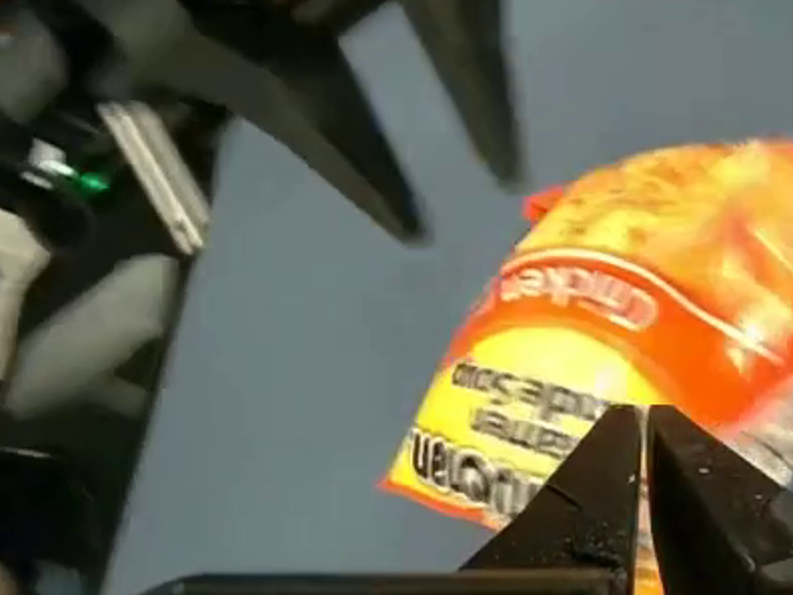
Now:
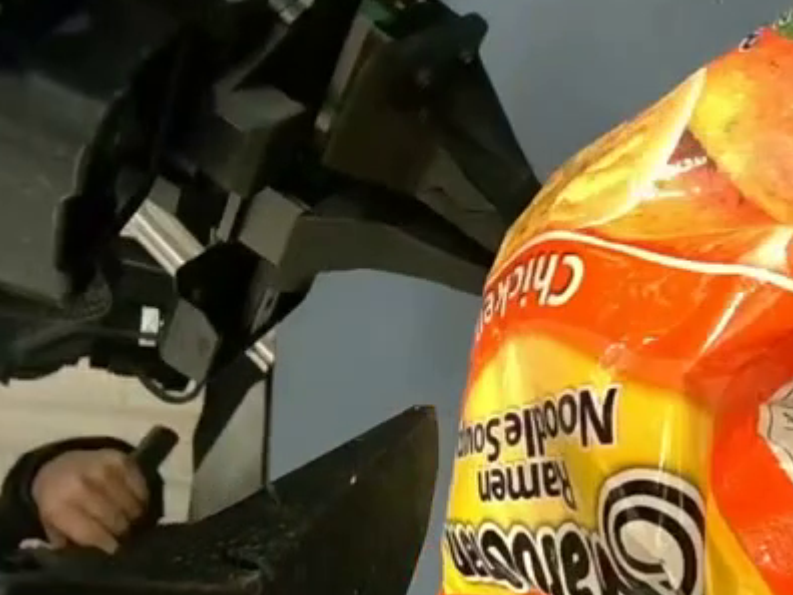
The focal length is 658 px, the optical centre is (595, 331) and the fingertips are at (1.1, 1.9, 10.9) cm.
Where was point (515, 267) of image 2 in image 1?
[575, 267]
